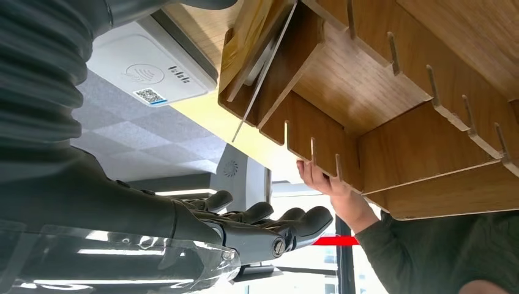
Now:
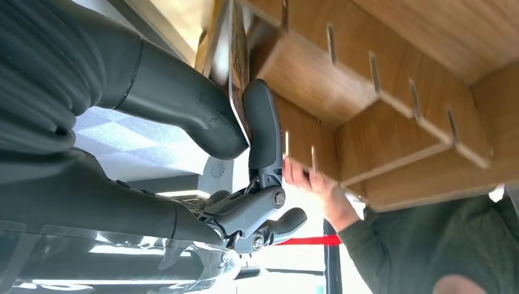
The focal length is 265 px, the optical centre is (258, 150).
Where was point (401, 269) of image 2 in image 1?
[423, 272]
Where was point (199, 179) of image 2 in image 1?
[212, 177]
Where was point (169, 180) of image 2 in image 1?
[180, 178]
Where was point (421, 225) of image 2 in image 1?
[444, 228]
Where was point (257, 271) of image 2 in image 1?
[270, 271]
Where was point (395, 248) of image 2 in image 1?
[416, 251]
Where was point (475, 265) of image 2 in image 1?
[504, 271]
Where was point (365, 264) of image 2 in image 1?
[385, 266]
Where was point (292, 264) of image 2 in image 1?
[304, 263]
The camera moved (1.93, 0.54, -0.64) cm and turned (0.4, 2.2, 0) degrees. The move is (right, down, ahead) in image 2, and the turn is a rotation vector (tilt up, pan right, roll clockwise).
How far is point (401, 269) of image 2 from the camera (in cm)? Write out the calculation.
Match in image 1: (423, 272)
Lens distortion: small
Without the rotation = (423, 272) rotated by (-0.4, -2.2, 0) degrees = (410, 271)
Shift in x = 410 - 401 = 9 px, too small to triangulate
Depth ≈ 69.9 cm
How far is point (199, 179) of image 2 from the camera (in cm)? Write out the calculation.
Match in image 1: (212, 177)
Lens distortion: small
Without the rotation = (212, 177) rotated by (-0.4, -2.2, 0) degrees = (201, 179)
Shift in x = 201 - 199 = 2 px, too small to triangulate
Depth ≈ 315.1 cm
